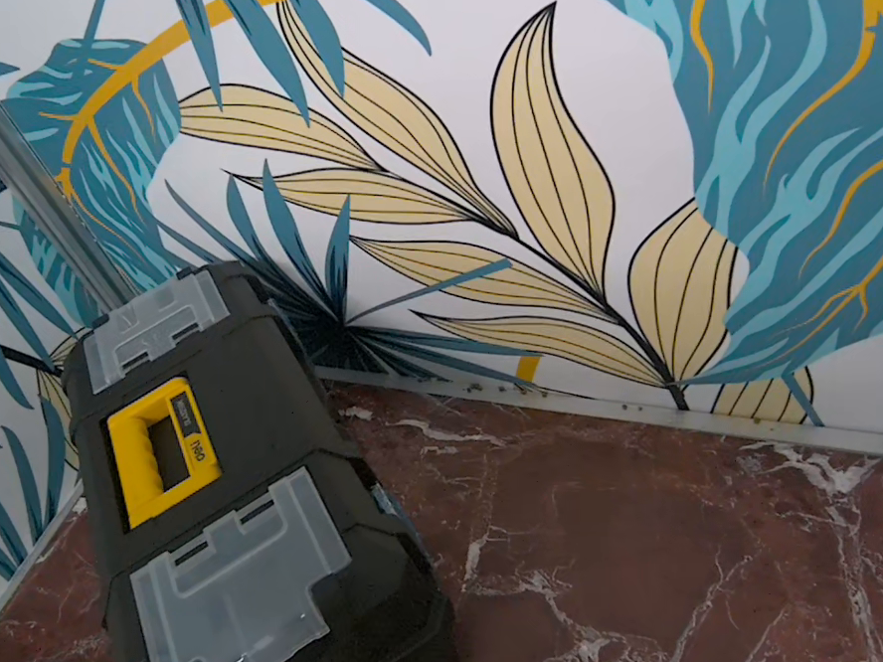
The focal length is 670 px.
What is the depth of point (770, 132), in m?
0.44
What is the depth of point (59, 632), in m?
0.66
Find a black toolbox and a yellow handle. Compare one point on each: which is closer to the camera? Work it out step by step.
Black toolbox: pixel (274, 600), depth ≈ 39.9 cm
Yellow handle: pixel (168, 402), depth ≈ 53.9 cm
Depths: 39.9 < 53.9
Closer: black toolbox
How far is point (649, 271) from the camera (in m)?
0.55
